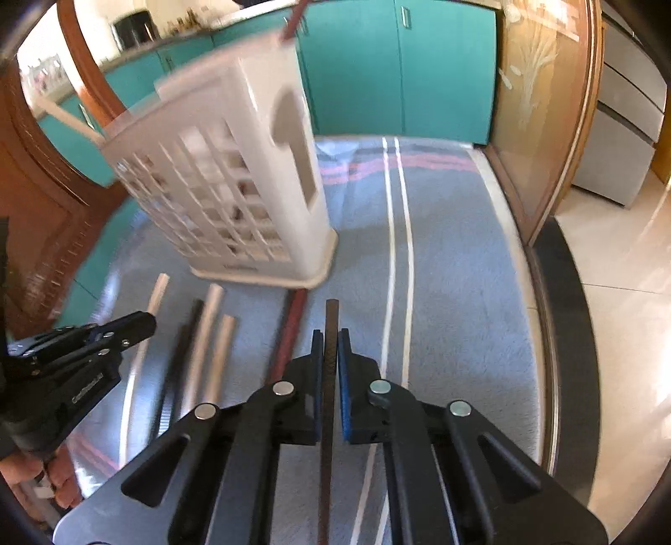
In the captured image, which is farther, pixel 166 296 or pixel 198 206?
pixel 166 296

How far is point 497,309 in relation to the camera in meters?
0.144

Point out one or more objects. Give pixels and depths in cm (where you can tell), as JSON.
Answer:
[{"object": "basket", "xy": [235, 185], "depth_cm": 12.6}, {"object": "blue cloth", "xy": [452, 269], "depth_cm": 17.1}, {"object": "wood-framed glass panel", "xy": [536, 125]}, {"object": "reddish stick", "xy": [294, 21]}, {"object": "dark brown chopstick", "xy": [331, 318]}]

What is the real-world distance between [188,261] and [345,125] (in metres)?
1.176

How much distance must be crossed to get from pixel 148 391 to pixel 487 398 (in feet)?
0.810

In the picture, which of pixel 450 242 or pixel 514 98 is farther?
pixel 514 98

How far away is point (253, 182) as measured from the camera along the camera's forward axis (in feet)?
0.402

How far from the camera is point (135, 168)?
12.5 centimetres

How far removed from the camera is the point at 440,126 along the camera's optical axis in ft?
3.313

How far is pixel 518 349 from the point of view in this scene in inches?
4.88

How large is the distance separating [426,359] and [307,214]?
0.382 feet

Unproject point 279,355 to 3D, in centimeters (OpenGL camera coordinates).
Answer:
(-3.5, -5.6, -16.5)

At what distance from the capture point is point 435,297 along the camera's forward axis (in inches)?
6.46

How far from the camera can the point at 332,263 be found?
0.202 meters

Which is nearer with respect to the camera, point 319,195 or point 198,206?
point 198,206

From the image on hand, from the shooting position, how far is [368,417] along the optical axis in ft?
0.218

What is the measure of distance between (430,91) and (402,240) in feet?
3.606

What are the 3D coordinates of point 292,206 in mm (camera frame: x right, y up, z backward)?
(-22, 37, -141)
